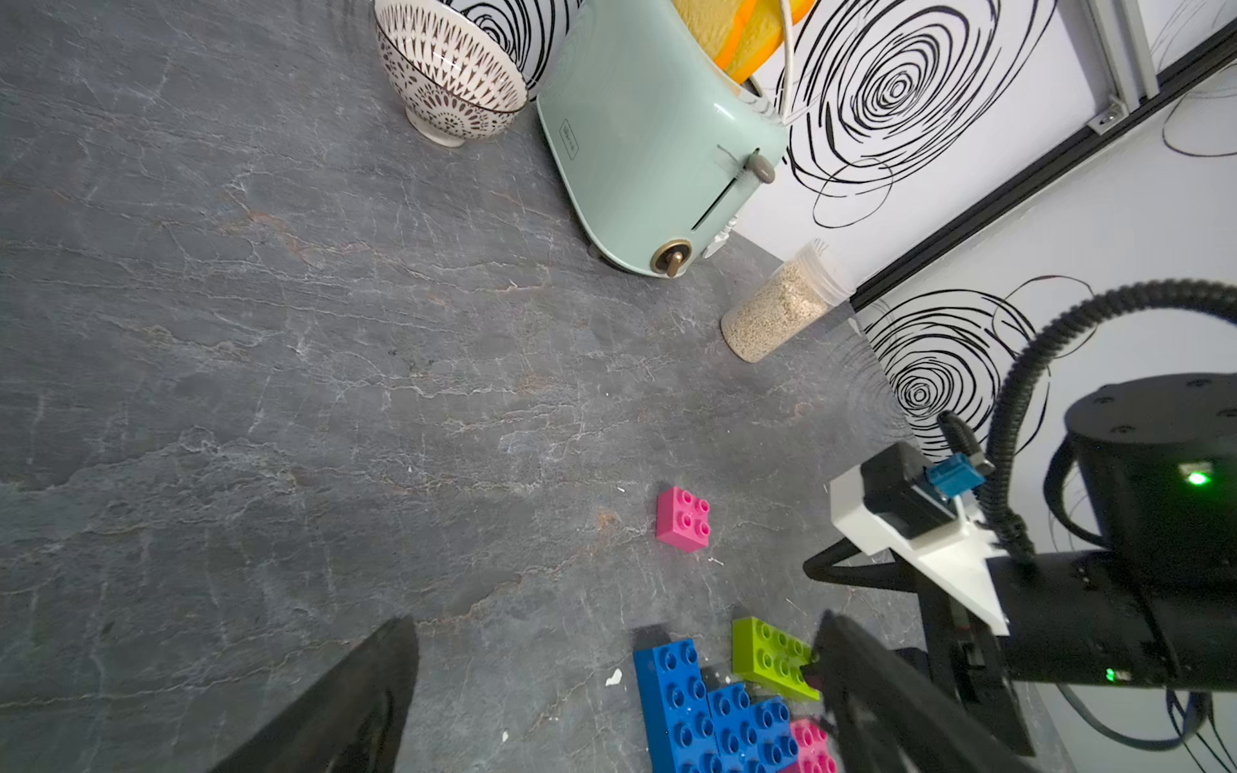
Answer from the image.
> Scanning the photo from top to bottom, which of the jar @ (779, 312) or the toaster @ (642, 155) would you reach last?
The jar
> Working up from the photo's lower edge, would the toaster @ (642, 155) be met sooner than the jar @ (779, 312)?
No
